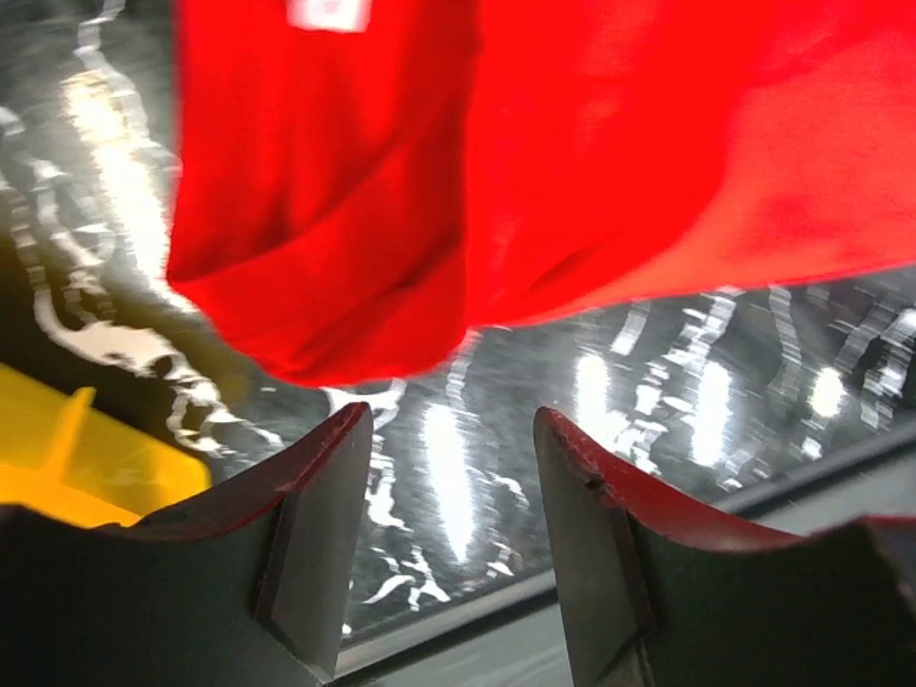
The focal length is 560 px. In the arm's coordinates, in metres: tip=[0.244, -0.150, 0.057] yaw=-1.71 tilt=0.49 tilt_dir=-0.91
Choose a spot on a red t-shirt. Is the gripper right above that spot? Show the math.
Red t-shirt: pixel (440, 171)
Where the gripper would land: (421, 366)
Gap right in the picture ≈ 0.009 m
Gap up in the picture ≈ 0.057 m
Picture right, in the arm's axes = (cos(yaw), sin(yaw)) = (cos(-1.71), sin(-1.71)) = (-0.139, -0.990)
Picture up, in the arm's axes = (-sin(yaw), cos(yaw)) = (0.990, -0.139)
Move = gap right × picture right + gap up × picture up = 0.009 × (-0.139, -0.990) + 0.057 × (0.990, -0.139) = (0.055, -0.017) m
Target = tip + move = (0.244, -0.150) + (0.055, -0.017) = (0.299, -0.167) m
Length of the move = √(0.055² + (-0.017)²) = 0.058 m
Lined up (within 0.02 m)? 0.058 ≥ 0.02, so no
